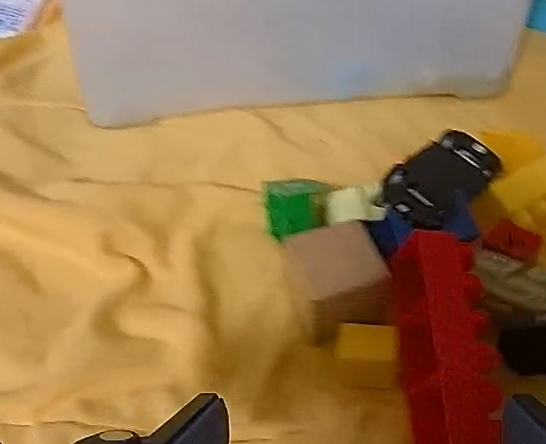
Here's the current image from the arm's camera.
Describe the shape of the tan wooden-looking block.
Roughly a cube
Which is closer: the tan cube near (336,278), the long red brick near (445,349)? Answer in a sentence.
The long red brick is in front.
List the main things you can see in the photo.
A pale grey bin, a black toy vehicle and a pile of colourful blocks and bricks are on a yellow cloth.
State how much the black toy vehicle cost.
Can't tell from the photo
